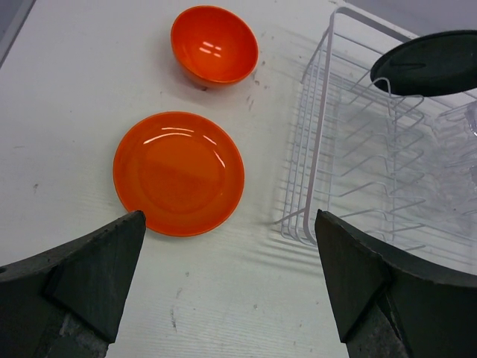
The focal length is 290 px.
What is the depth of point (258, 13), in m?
0.47
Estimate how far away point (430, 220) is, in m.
0.47
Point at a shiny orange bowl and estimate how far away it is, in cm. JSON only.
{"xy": [214, 45], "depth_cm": 39.4}
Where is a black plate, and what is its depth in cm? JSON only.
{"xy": [431, 65], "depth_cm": 34.8}
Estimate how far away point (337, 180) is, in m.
0.44
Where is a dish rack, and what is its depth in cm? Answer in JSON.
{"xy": [367, 159], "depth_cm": 45.5}
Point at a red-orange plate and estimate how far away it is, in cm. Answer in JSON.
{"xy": [177, 167], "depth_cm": 35.9}
